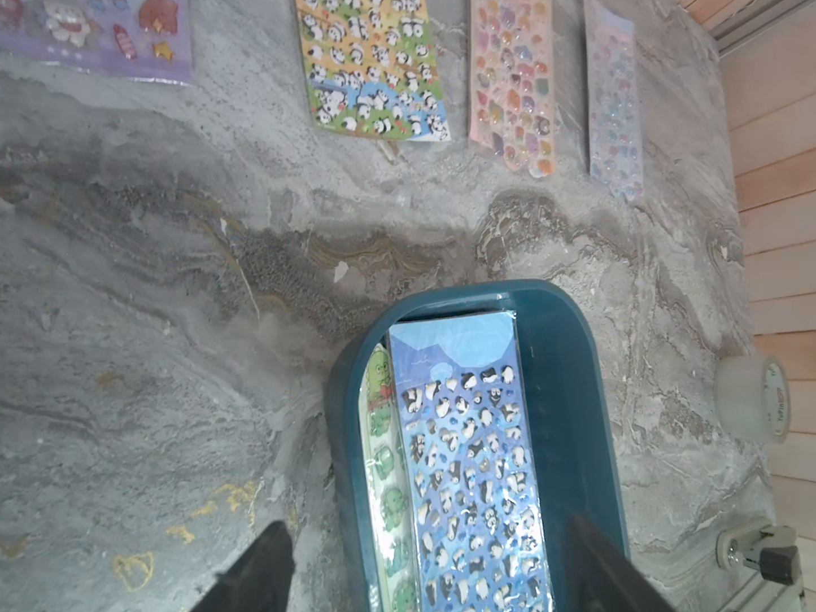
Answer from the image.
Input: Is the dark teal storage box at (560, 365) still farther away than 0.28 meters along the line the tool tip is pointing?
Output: no
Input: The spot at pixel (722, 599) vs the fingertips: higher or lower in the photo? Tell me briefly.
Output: The spot at pixel (722, 599) is lower in the photo.
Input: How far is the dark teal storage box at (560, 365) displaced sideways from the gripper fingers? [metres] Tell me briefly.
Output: 0.084 meters to the right, roughly.
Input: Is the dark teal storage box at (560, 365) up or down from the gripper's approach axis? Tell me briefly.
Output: It's down in the gripper's frame.
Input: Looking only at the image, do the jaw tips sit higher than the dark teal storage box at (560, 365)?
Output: No.
